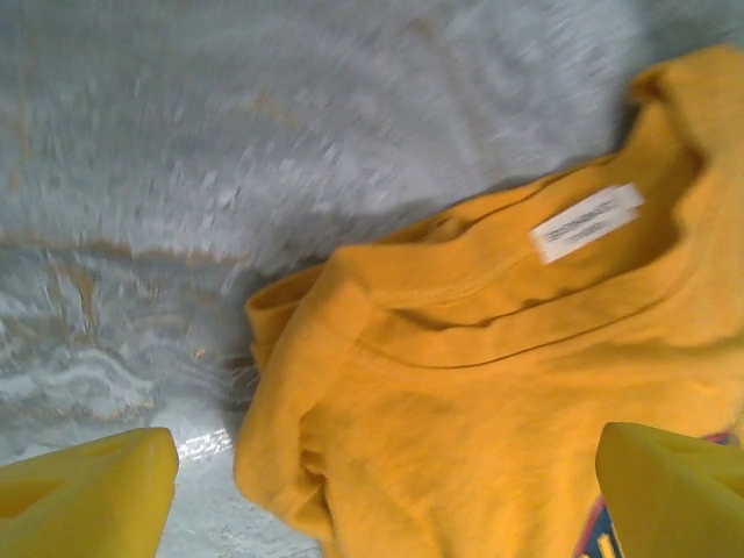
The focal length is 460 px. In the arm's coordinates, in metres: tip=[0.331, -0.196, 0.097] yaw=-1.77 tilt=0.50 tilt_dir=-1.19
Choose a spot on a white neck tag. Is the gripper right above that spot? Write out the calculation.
White neck tag: pixel (587, 222)
Going straight down, the gripper lands at: (315, 370)
Offset right in the image ≈ 0.123 m
Offset up in the image ≈ 0.041 m
Image right, in the arm's axes = (cos(yaw), sin(yaw)) = (cos(-1.77), sin(-1.77)) = (-0.198, -0.980)
Image up, in the arm's axes = (-sin(yaw), cos(yaw)) = (0.980, -0.198)
Move = offset right * image right + offset up * image up = 0.123 * (-0.198, -0.980) + 0.041 * (0.980, -0.198) = (0.016, -0.129) m
New position = tip + move = (0.331, -0.196) + (0.016, -0.129) = (0.347, -0.325) m
Length of the move = sqrt(0.016^2 + (-0.129)^2) = 0.130 m
Lined up (within 0.02 m)? 0.130 >= 0.02, so no
